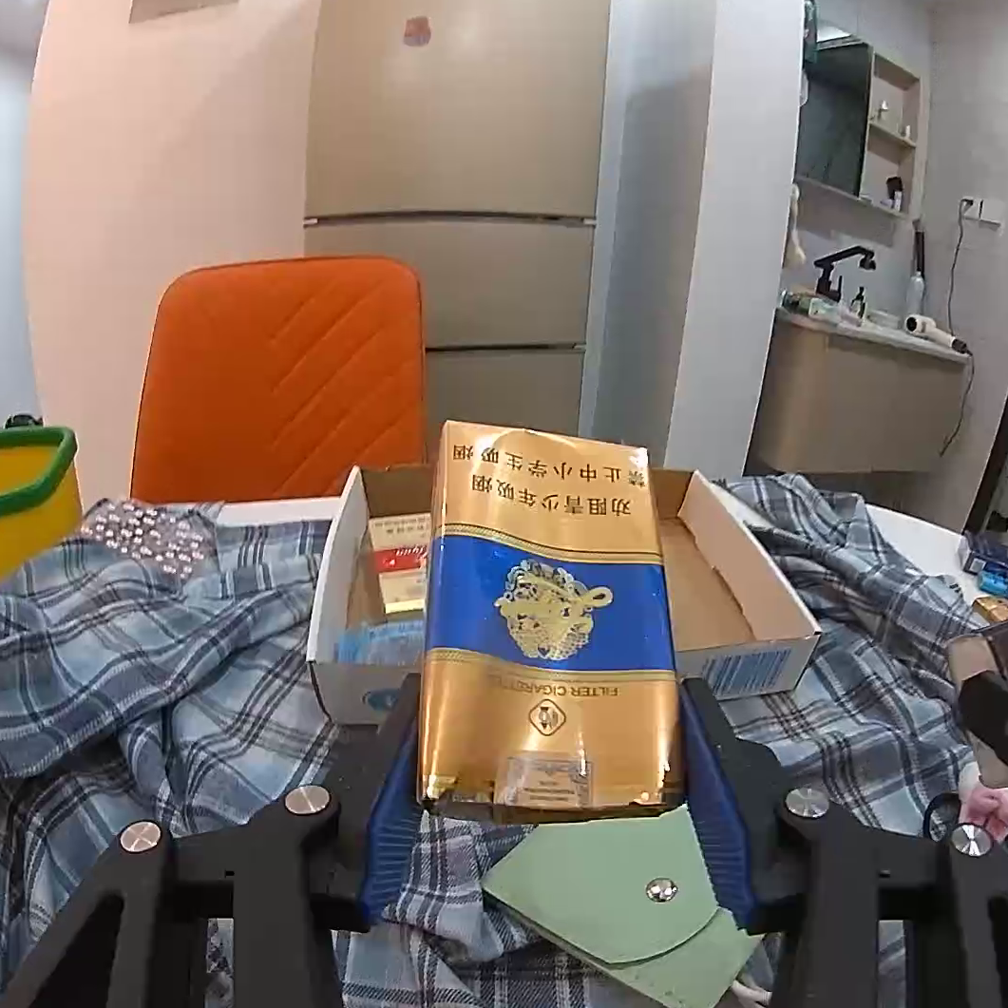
**Question:** Seen from the wrist camera, is moving the gold-and-blue pack toward the cardboard box at pixel column 734, row 593 a move to the right or to the left? Answer in JSON.
**Answer:** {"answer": "right"}

**Question:** Is the cardboard box at pixel column 734, row 593 supposed to come closer to the camera or go farther from the camera to get to the gold-and-blue pack? Answer in JSON.
**Answer:** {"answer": "closer"}

**Question:** Considering the gripper fingers open to 71mm, is the gold-and-blue pack too wide to fit between them? Answer in JSON.
**Answer:** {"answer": false}

